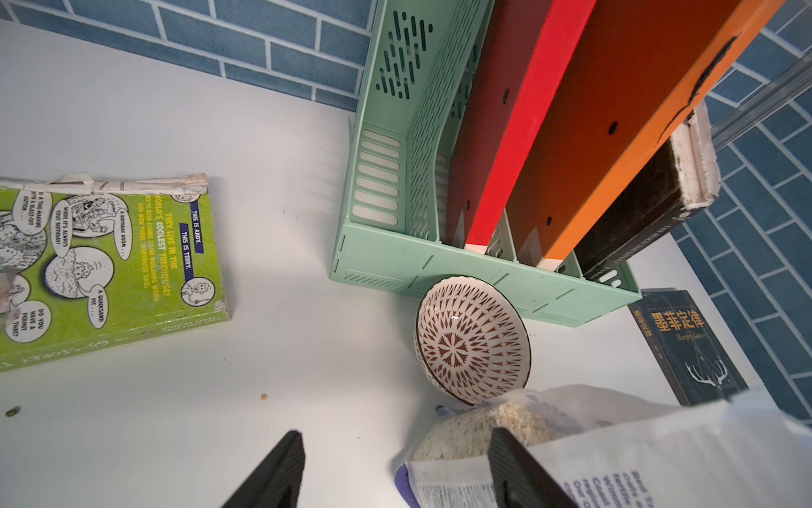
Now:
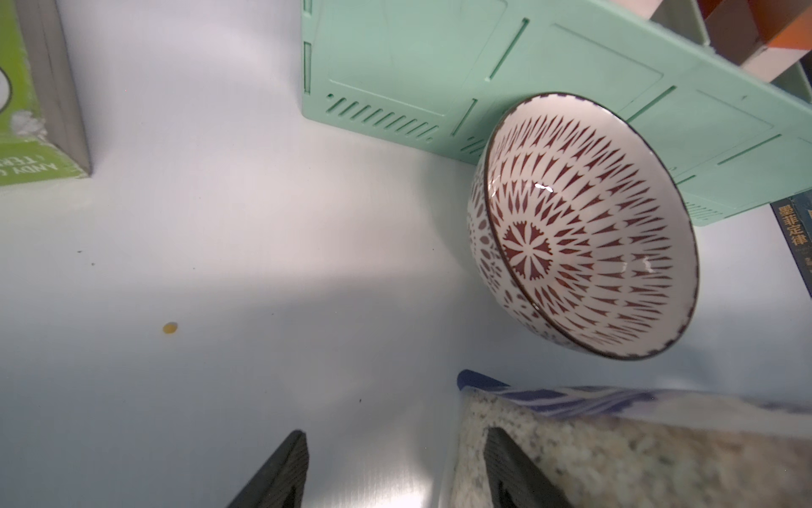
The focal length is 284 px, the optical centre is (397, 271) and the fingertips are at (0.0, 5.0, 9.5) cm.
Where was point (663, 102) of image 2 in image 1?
[507, 277]
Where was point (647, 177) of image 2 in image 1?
[507, 311]
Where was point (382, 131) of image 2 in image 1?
[372, 286]
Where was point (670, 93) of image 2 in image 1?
[508, 275]
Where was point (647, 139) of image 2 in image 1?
[503, 293]
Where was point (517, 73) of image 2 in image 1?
[434, 268]
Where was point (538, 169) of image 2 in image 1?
[455, 305]
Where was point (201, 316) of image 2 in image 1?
[279, 389]
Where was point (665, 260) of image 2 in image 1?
[518, 356]
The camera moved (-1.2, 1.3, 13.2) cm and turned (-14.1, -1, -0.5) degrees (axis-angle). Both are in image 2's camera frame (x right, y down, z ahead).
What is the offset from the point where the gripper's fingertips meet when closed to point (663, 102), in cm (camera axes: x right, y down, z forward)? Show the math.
Same point in image 1: (507, 277)
Lens distortion: small
With the camera's turn undone = (507, 277) rotated by (14.1, 1, 0.5) degrees = (516, 207)
Parallax in x = 516 − 663 = -147 px
Pixels from centre = 516 − 397 = 119 px
Depth = (focal length × move right − pixels from centre × move ahead) / parallax = (284 × (-1.2) − 119 × 13.2) / (-147) = (-340.8 − 1570.8) / (-147) = -1911.6 / (-147) = 13.0 cm
Right of the camera ≈ 12.2 cm
Down from the camera ≈ -7.3 cm
From the fingertips = (right, down, depth) − fingertips = (12.2, -7.3, 13.0) − (0.0, 5.0, 9.5) = (12.2, -12.3, 3.5) cm
Between the fingers? no
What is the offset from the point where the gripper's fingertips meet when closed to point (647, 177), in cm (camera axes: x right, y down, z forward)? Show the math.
Same point in image 1: (507, 311)
Lens distortion: small
With the camera's turn undone = (507, 311) rotated by (14.1, 1, 0.5) degrees = (512, 242)
Parallax in x = 512 − 647 = -135 px
Pixels from centre = 512 − 397 = 115 px
Depth = (focal length × move right − pixels from centre × move ahead) / parallax = (284 × (-1.2) − 115 × 13.2) / (-135) = (-340.8 − 1518) / (-135) = -1858.8 / (-135) = 13.8 cm
Right of the camera ≈ 12.2 cm
Down from the camera ≈ -4.3 cm
From the fingertips = (right, down, depth) − fingertips = (12.2, -4.3, 13.8) − (0.0, 5.0, 9.5) = (12.2, -9.3, 4.3) cm
Between the fingers? no
